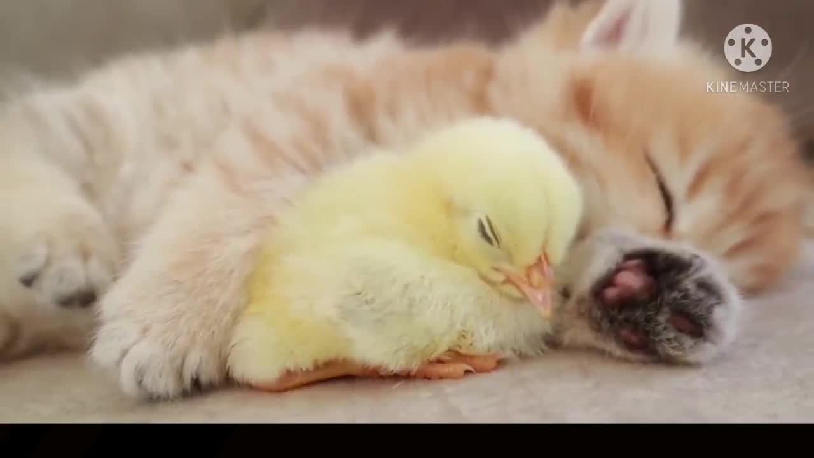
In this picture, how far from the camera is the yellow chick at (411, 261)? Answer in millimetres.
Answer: around 229 mm
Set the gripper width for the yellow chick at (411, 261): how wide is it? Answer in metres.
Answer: around 0.044 m
